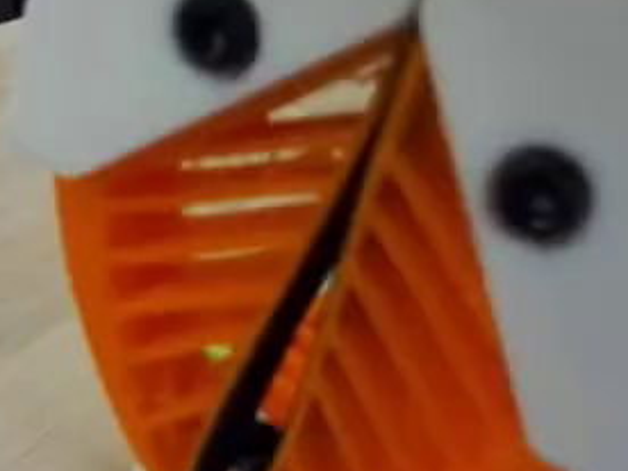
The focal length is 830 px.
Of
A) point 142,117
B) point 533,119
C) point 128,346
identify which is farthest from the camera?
point 128,346

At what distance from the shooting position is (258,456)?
15.2 centimetres

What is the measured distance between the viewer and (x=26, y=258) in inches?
17.96

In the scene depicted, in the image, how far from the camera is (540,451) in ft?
0.35

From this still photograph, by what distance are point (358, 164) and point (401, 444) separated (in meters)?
0.04

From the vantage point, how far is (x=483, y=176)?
96 mm

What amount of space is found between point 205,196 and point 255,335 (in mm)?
22

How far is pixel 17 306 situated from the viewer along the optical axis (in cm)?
42.4

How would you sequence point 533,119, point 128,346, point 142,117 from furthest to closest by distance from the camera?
point 128,346, point 142,117, point 533,119

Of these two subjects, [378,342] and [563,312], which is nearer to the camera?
[563,312]

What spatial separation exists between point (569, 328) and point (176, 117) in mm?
58

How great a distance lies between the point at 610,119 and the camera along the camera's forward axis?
89mm

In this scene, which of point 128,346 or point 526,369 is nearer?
point 526,369

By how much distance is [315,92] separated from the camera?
0.11m

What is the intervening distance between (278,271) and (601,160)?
50mm

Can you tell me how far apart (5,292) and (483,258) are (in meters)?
0.38

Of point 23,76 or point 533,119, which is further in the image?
point 23,76

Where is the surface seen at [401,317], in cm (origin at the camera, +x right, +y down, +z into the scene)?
(1.2, 1.2, 11.6)

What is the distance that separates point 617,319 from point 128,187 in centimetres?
7.2

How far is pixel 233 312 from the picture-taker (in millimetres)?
129

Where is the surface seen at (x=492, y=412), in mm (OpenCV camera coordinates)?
(24, 24, 111)

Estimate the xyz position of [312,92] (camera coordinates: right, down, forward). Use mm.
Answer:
(0, -18, 108)

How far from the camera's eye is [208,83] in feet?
0.36
